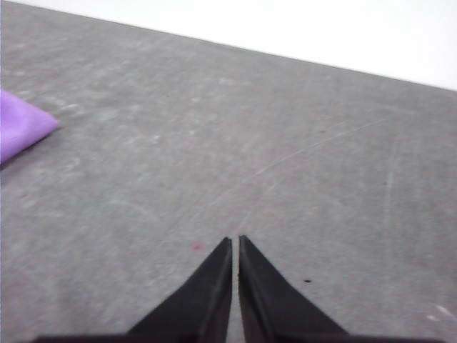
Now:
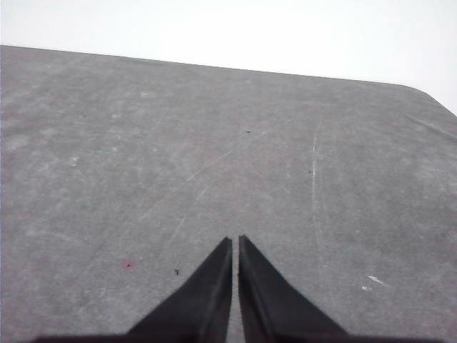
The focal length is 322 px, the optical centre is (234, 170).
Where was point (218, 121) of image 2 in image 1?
[293, 116]
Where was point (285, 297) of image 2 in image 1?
on the gripper
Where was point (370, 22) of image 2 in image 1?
out of view
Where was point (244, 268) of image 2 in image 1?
on the gripper
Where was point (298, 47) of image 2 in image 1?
[387, 46]
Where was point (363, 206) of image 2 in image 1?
[441, 231]
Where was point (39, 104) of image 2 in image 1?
[128, 80]
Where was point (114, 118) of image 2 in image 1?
[194, 102]
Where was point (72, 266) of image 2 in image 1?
[147, 239]
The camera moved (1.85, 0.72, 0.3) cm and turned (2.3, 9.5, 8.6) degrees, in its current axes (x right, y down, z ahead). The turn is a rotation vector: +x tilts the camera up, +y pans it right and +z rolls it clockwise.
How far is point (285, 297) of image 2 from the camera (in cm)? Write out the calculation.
In image 1: it moves with the camera, so can't triangulate
Depth by eye ~ 8.1 cm
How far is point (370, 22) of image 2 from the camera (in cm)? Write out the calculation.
In image 1: out of view, so can't triangulate
Depth by eye ~ 64.3 cm
